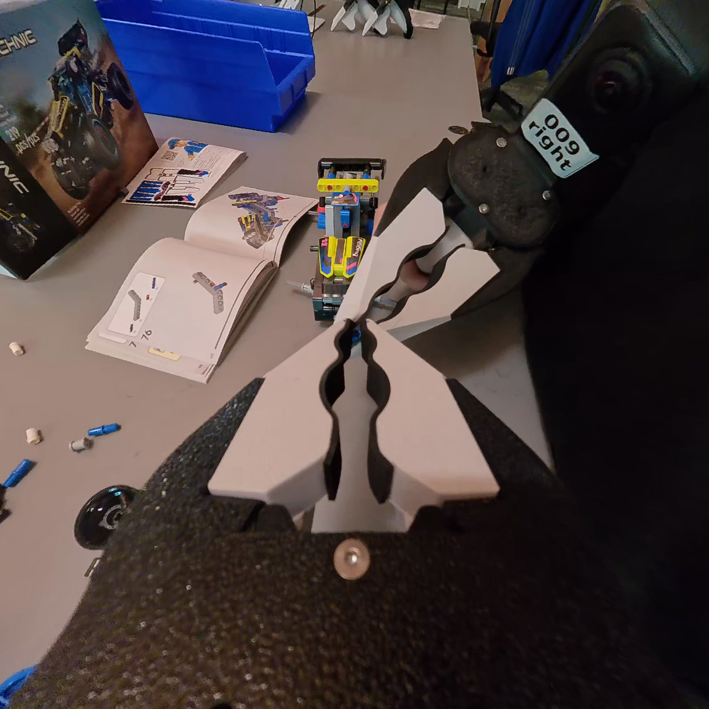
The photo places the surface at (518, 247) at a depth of 170 mm.
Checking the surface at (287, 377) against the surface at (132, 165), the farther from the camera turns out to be the surface at (132, 165).
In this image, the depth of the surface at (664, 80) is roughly 101 mm.
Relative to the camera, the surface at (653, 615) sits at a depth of 150 mm.
